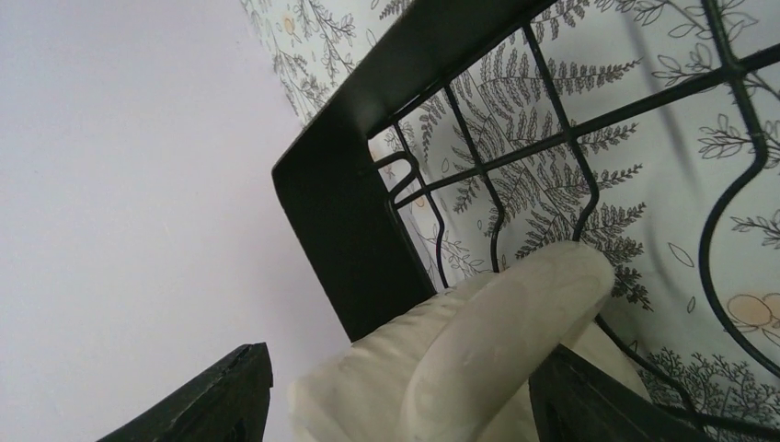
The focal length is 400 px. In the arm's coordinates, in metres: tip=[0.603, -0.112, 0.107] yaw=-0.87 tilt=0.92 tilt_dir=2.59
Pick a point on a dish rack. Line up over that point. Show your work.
Dish rack: at (340, 212)
Going straight down, the gripper lands at: (599, 213)
Offset right in the picture ≈ -0.085 m
Offset up in the picture ≈ -0.024 m
Picture right, in the arm's axes = (cos(yaw), sin(yaw)) = (cos(-0.87), sin(-0.87)) = (0.645, -0.764)
Picture up, in the arm's axes = (-sin(yaw), cos(yaw)) = (0.764, 0.645)
Move = offset right × picture right + offset up × picture up = -0.085 × (0.645, -0.764) + (-0.024) × (0.764, 0.645) = (-0.073, 0.049) m
Target = tip + move = (0.603, -0.112) + (-0.073, 0.049) = (0.530, -0.063) m
Length of the move = √((-0.073)² + 0.049²) = 0.088 m
Lined up before the move (within 0.02 m)? 0.088 ≥ 0.02, so no
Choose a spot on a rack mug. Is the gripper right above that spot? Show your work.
Rack mug: at (497, 314)
Going straight down, the gripper lands at: (599, 213)
Offset right in the picture ≈ 0.014 m (measured in the arm's xy plane; from this camera angle, the point appears left of the landing spot)
Offset up in the picture ≈ 0.023 m (measured in the arm's xy plane; from this camera angle, the point appears below the landing spot)
Picture right, in the arm's axes = (cos(yaw), sin(yaw)) = (cos(-0.87), sin(-0.87)) = (0.645, -0.764)
Picture up, in the arm's axes = (-sin(yaw), cos(yaw)) = (0.764, 0.645)
Move = offset right × picture right + offset up × picture up = 0.014 × (0.645, -0.764) + 0.023 × (0.764, 0.645) = (0.027, 0.004) m
Target = tip + move = (0.603, -0.112) + (0.027, 0.004) = (0.630, -0.108) m
Length of the move = √(0.027² + 0.004²) = 0.027 m
Lined up (within 0.02 m)? 0.027 ≥ 0.02, so no
